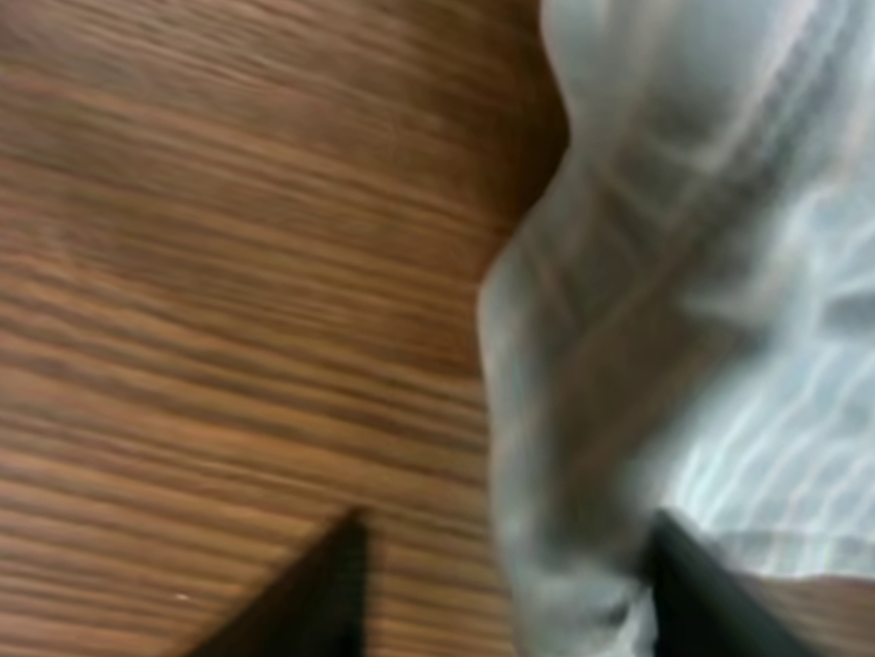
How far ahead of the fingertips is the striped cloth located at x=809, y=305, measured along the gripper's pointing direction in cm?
Around 3.2 centimetres to go.

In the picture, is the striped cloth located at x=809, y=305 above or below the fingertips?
The striped cloth located at x=809, y=305 appears above the fingertips in the picture.

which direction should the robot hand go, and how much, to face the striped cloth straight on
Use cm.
Adjust 5.4 centimetres right and 2.4 centimetres up.

